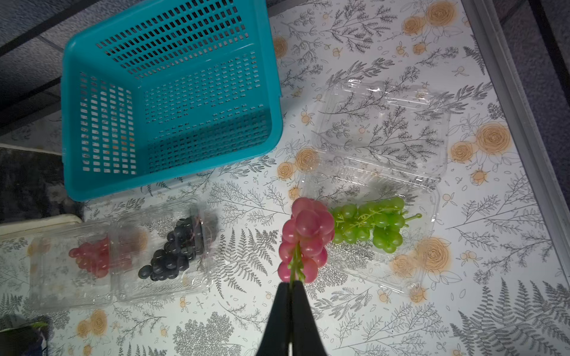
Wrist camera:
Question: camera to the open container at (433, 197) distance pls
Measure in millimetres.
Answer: 288 mm.

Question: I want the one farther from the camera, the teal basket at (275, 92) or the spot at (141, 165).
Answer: The farther one is the spot at (141, 165).

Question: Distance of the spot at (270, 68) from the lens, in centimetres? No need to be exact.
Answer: The depth is 25 cm.

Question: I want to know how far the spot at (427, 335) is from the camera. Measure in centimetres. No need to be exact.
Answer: Depth: 27 cm.

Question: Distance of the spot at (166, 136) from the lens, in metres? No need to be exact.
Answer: 0.40 m or so.

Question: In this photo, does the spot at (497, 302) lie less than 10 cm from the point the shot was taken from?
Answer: No.

